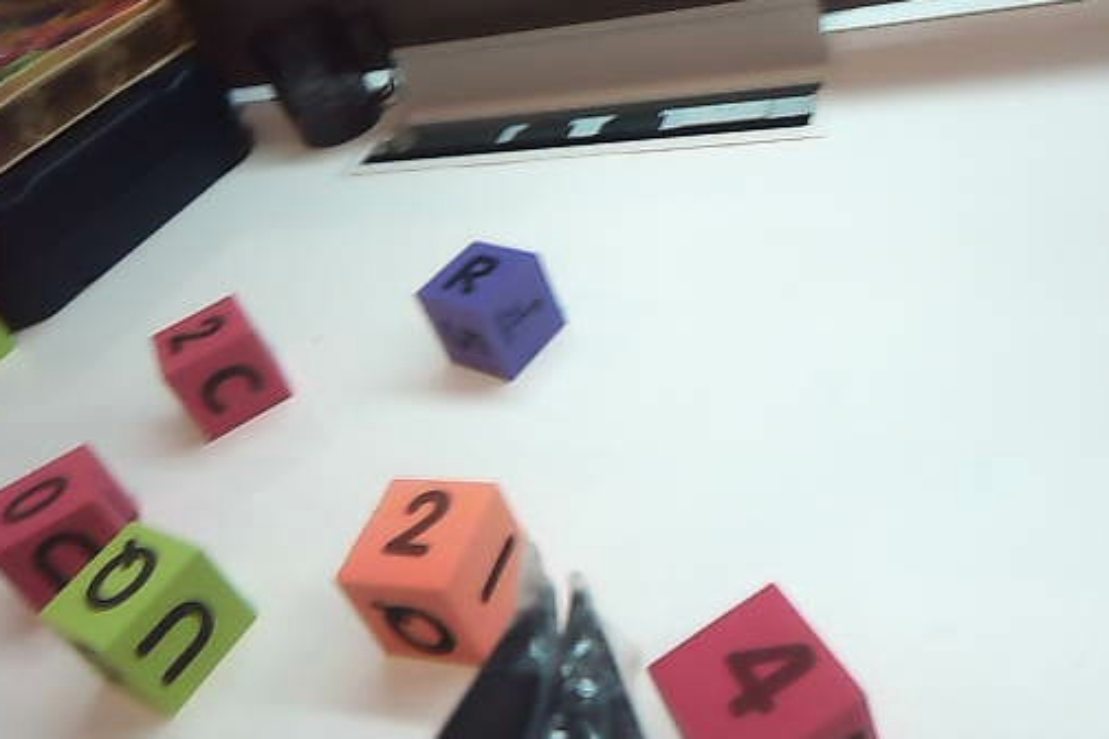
* **the lime-green block at pixel (148, 612) est. width:** 2.7 inches
* **breadth of the orange block at pixel (432, 568):** 2.7 inches
